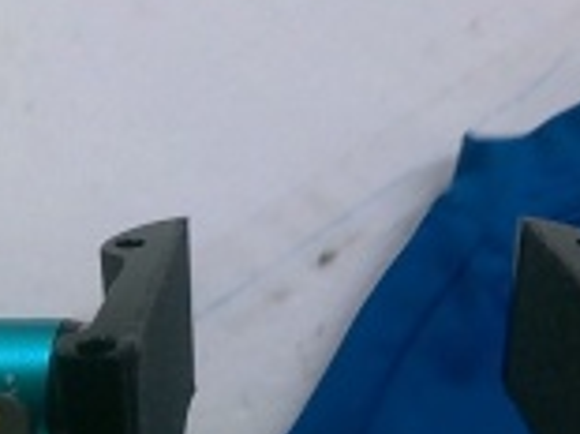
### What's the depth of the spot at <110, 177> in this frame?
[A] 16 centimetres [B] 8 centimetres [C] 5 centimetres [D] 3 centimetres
A

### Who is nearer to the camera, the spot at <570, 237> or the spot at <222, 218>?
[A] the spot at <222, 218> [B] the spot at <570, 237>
B

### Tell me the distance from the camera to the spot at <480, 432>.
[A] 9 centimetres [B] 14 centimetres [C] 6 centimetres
B

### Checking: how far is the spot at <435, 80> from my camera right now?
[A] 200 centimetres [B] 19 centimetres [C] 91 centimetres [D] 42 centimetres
B

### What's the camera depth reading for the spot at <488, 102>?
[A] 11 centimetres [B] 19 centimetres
B

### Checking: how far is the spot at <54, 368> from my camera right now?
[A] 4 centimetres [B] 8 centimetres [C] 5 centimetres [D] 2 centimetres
B

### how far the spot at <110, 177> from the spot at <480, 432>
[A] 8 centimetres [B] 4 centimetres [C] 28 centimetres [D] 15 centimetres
A

